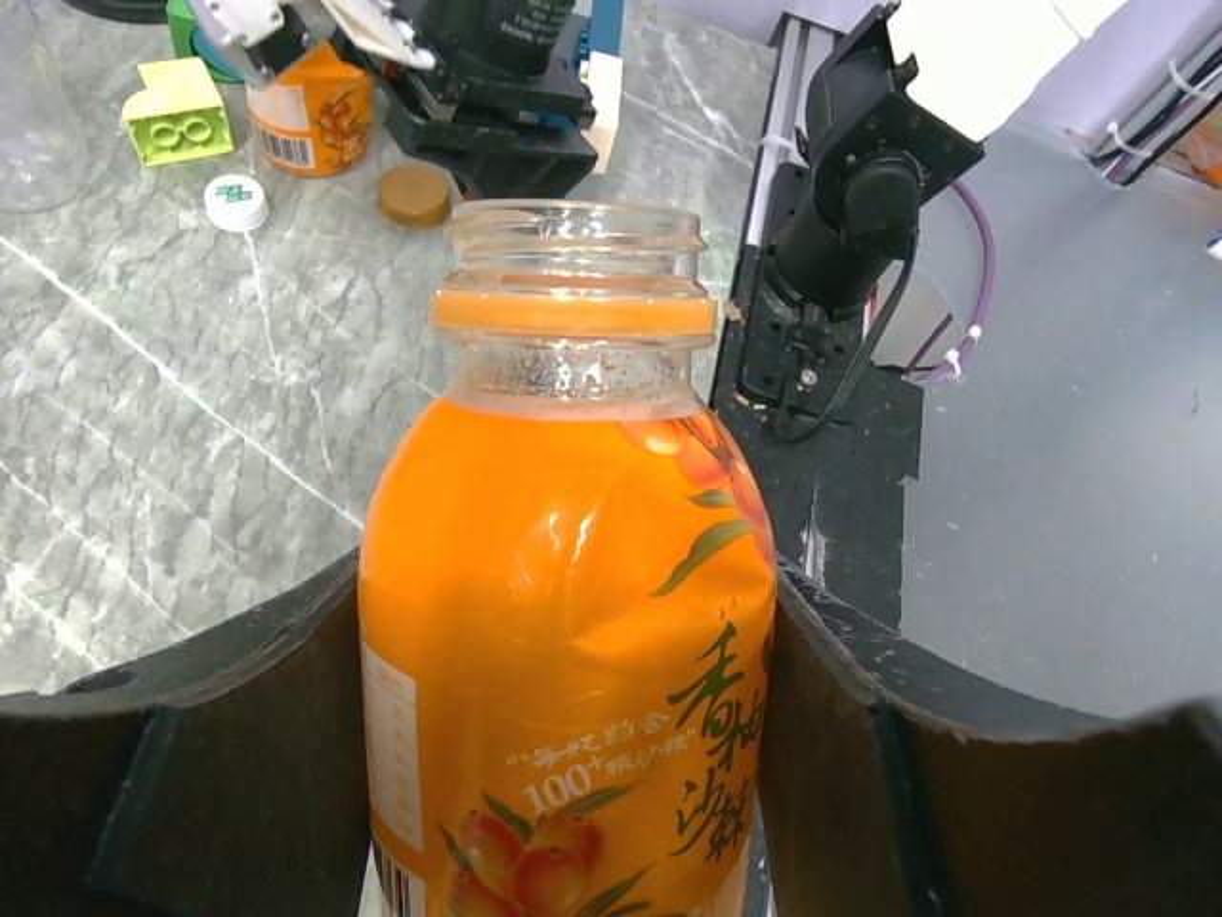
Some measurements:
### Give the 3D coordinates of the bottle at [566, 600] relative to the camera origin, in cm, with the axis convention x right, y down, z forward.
[-0.5, 1.6, 8.7]

